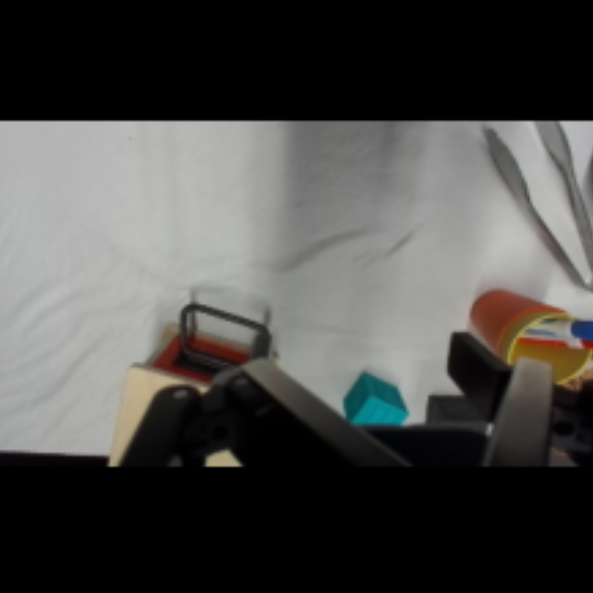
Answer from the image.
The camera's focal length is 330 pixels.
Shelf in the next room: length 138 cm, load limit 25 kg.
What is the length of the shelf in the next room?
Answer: 138 cm
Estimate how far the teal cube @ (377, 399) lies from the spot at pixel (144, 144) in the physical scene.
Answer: About 39.9 centimeters
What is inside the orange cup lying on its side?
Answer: Some blue, white and red items are in the orange cup.
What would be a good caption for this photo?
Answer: A robot gripper hovers over a white cloth with a few colourful objects on it.
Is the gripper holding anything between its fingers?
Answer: No, the gripper doesn't appear to be holding anything.
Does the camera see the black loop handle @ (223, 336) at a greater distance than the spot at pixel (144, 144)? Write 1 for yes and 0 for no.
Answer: 1
